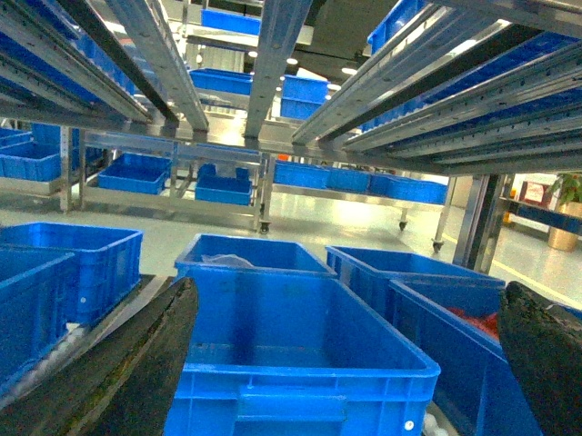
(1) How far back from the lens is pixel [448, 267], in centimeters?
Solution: 108.3 centimeters.
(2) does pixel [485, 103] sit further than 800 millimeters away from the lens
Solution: No.
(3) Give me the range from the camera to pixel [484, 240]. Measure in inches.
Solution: 44.0 inches.
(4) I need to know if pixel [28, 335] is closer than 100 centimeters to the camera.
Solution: Yes.
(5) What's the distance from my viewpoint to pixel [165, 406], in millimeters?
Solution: 88 millimeters.
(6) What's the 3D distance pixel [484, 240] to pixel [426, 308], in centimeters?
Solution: 58.2 centimeters.
